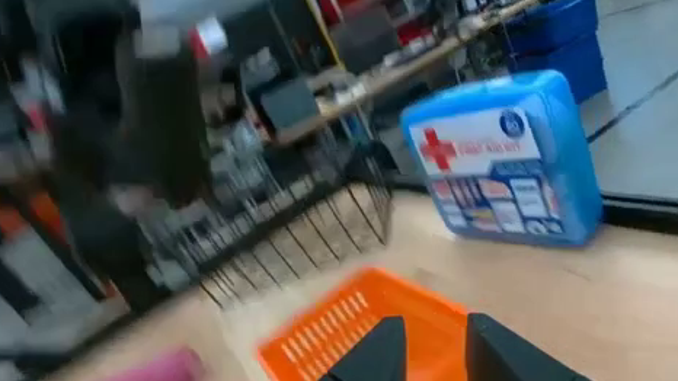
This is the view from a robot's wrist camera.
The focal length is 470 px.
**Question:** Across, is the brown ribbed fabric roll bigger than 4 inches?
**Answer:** No.

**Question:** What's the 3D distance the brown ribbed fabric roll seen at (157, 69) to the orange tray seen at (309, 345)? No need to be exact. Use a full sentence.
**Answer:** As the crow flies, the brown ribbed fabric roll seen at (157, 69) to the orange tray seen at (309, 345) is 8 inches.

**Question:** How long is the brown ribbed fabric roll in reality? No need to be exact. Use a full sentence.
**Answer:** In the real world, the longest dimension of the brown ribbed fabric roll is about 4 inches.

